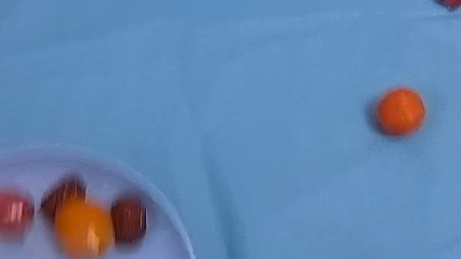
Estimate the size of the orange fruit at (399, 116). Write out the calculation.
Actual size ≈ 3.8 cm
Edges: (399, 87), (399, 138)
Size in the image = 138 − 87 = 51 px
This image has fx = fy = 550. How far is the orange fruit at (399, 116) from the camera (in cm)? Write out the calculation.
Depth = focal length × actual size ÷ size in the image = 550 × 3.8 ÷ 51 = 41.0 cm
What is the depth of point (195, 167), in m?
0.391
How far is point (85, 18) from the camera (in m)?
0.465
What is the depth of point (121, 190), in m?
0.357
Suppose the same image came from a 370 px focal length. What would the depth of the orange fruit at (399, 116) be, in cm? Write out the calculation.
Depth = focal length × actual size ÷ size in the image = 370 × 3.8 ÷ 51 = 27.6 cm
